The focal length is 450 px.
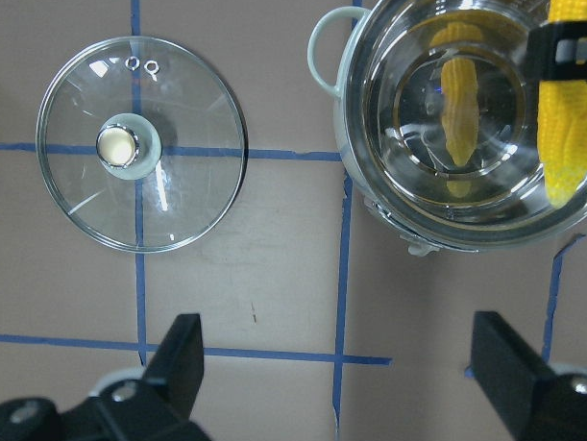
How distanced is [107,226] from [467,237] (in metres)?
0.396

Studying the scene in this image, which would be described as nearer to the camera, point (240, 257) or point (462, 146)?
point (462, 146)

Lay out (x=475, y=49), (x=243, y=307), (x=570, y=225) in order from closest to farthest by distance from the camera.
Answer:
(x=570, y=225)
(x=475, y=49)
(x=243, y=307)

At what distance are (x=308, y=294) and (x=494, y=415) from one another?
0.266 metres

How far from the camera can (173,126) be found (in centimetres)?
50.4

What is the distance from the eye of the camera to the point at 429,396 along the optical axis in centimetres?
53.4

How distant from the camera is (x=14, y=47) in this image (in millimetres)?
503

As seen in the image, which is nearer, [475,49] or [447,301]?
[475,49]

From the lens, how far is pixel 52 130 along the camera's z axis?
51.5 cm

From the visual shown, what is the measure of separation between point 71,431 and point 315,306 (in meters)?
0.439

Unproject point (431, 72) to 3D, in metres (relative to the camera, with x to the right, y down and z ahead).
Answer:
(0.133, -0.143, 0.429)

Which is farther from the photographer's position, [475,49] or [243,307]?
[243,307]

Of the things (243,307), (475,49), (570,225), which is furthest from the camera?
(243,307)

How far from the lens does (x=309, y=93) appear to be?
1.601ft

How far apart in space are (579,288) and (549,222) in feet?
0.621

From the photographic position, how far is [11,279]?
54.9 centimetres

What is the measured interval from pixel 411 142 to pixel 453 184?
0.192 feet

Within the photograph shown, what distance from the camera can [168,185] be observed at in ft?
1.692

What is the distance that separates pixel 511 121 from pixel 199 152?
0.327 metres

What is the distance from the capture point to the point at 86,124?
0.511 metres

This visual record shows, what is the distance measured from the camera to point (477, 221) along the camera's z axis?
389 millimetres

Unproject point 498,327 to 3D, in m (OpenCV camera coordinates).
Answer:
(0.059, 0.031, 0.129)

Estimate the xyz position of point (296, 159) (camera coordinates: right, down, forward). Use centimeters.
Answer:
(0.3, -6.8, 50.1)
